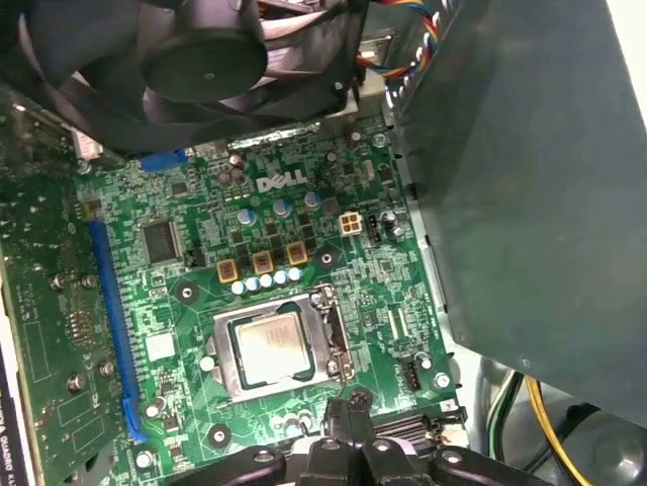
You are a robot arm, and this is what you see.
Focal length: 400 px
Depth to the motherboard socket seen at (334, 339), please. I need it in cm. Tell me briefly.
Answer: Approximately 20.9 cm.
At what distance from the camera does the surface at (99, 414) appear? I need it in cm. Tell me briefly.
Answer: Looks like 17.1 cm.
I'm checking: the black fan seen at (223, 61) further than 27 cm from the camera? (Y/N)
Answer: N
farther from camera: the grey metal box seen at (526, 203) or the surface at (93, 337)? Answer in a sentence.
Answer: That would be the surface at (93, 337).
